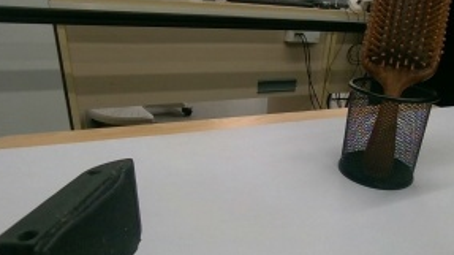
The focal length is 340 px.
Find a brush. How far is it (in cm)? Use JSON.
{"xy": [404, 41], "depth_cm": 35.8}
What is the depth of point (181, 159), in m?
0.387
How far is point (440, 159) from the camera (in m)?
0.436
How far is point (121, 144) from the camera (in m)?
0.409
